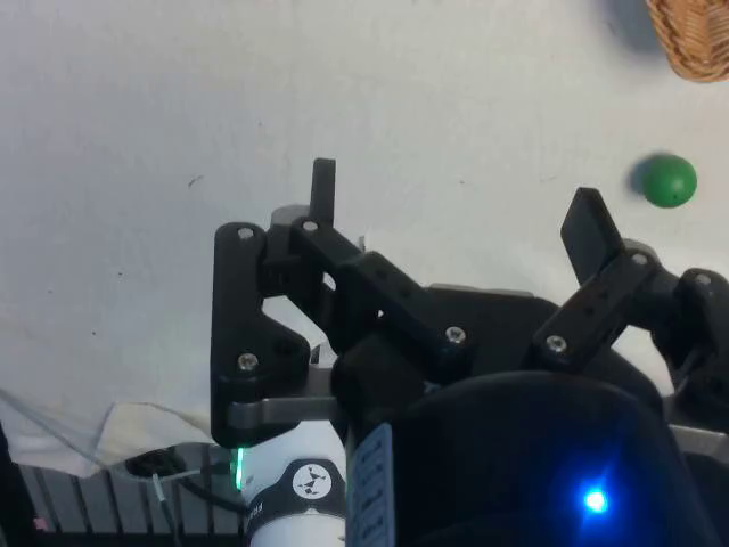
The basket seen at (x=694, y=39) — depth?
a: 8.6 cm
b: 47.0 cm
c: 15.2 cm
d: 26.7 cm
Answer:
b
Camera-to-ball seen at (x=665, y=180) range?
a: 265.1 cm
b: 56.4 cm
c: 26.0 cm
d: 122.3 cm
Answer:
b
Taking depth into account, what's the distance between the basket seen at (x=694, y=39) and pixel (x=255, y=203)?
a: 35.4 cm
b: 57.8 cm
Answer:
a
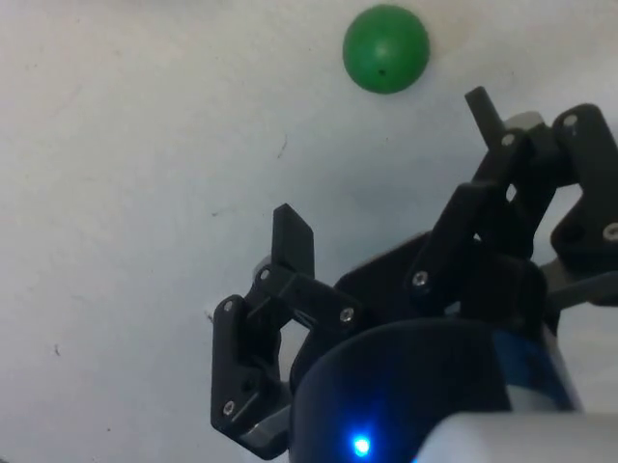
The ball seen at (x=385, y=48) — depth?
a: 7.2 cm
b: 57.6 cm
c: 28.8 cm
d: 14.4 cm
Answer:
c
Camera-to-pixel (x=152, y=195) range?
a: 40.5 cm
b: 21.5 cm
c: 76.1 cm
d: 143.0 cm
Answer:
a
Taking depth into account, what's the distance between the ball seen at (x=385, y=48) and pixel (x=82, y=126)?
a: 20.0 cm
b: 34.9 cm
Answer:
a
